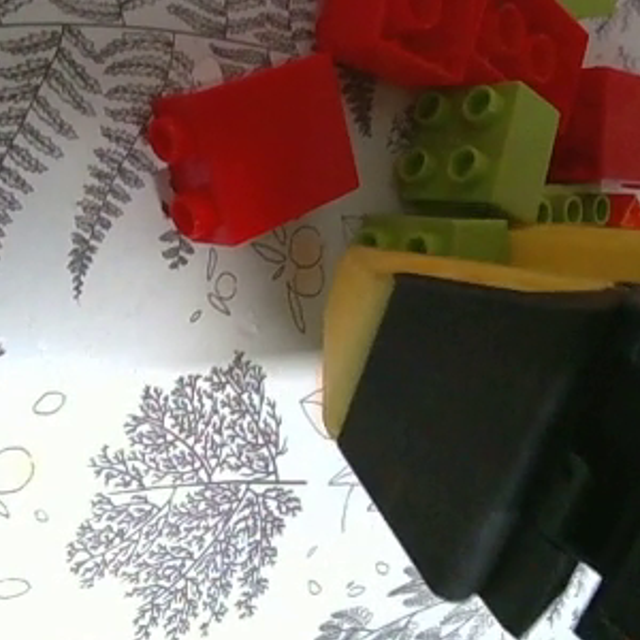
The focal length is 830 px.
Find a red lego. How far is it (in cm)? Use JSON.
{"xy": [257, 148], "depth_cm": 16.9}
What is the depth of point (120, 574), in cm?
17.1
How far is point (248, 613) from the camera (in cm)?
19.4
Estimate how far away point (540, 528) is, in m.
0.137
